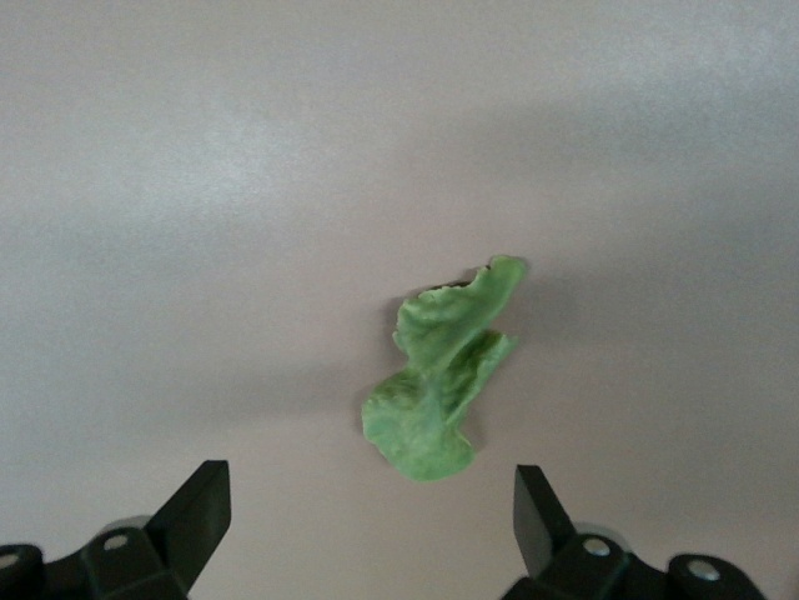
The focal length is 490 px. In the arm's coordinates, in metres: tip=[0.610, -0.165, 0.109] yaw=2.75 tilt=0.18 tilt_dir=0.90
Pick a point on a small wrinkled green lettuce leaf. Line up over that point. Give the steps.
Small wrinkled green lettuce leaf: pixel (440, 389)
Going straight down, the gripper lands at: (394, 364)
Offset right in the image: about 0.025 m
Offset up in the image: about 0.000 m
Image right, in the arm's axes = (cos(yaw), sin(yaw)) = (cos(2.75), sin(2.75)) = (-0.924, 0.382)
Image up, in the arm's axes = (-sin(yaw), cos(yaw)) = (-0.382, -0.924)
Move = offset right * image right + offset up * image up = 0.025 * (-0.924, 0.382) + 0.000 * (-0.382, -0.924) = (-0.023, 0.010) m
New position = tip + move = (0.610, -0.165) + (-0.023, 0.010) = (0.587, -0.155) m
Length of the move = sqrt((-0.023)^2 + 0.010^2) = 0.025 m
Already lined up (within 0.02 m)? 0.025 >= 0.02, so no
